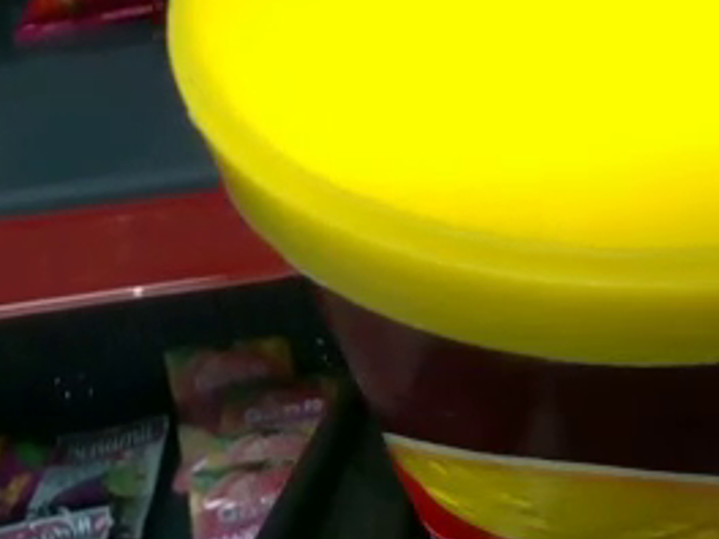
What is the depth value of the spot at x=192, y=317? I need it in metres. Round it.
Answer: 0.82
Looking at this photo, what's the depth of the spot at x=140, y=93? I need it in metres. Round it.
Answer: 0.45
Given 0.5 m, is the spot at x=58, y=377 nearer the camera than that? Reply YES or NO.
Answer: NO.
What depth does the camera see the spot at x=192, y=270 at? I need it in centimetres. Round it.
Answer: 37
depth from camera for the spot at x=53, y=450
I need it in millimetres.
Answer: 854
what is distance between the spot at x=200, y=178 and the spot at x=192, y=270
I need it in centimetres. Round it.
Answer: 4
